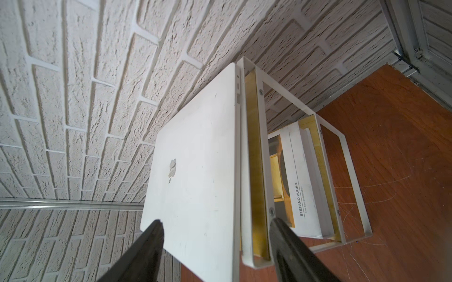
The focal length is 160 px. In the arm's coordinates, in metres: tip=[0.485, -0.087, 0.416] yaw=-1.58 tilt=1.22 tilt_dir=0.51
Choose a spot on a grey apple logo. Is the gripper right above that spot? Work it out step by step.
Grey apple logo: at (172, 170)
Where the gripper would land: (390, 230)
Offset right in the picture ≈ -0.173 m
Offset up in the picture ≈ 0.083 m
Picture right, in the arm's axes = (cos(yaw), sin(yaw)) = (cos(-1.58), sin(-1.58)) = (-0.009, -1.000)
Picture up, in the arm's axes = (-sin(yaw), cos(yaw)) = (1.000, -0.009)
Move = offset right × picture right + offset up × picture up = -0.173 × (-0.009, -1.000) + 0.083 × (1.000, -0.009) = (0.085, 0.172) m
New position = tip + move = (0.485, -0.087) + (0.085, 0.172) = (0.570, 0.085) m
Length of the move = √(0.085² + 0.172²) = 0.192 m
Lined up (within 0.02 m)? 0.192 ≥ 0.02, so no
